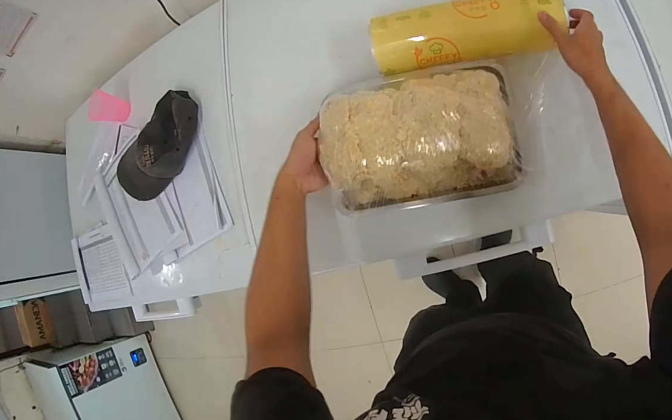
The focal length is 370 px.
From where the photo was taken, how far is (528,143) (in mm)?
521

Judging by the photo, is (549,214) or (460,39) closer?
(460,39)

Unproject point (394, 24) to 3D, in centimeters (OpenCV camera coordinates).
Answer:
(7.9, -28.5, 50.4)

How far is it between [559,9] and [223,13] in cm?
72.5

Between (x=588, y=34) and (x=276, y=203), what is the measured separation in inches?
20.20

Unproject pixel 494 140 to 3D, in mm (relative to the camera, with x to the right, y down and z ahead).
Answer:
(208, -93, 445)

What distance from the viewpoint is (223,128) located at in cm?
74.8

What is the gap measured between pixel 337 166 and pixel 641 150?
402 millimetres

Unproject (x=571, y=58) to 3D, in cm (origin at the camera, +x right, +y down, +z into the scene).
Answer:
(30.8, -20.9, 38.4)

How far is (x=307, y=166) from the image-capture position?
544 millimetres

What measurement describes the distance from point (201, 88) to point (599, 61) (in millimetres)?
786

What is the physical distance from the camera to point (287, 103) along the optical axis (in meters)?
0.689

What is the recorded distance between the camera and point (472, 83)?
0.451 meters

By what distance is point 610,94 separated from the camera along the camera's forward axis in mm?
337

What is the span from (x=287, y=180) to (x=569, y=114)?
0.464m

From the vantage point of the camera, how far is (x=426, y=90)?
46.3 centimetres

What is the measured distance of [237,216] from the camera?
0.738 m

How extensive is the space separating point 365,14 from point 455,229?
0.440 metres

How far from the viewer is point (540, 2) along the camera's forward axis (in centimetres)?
41.7
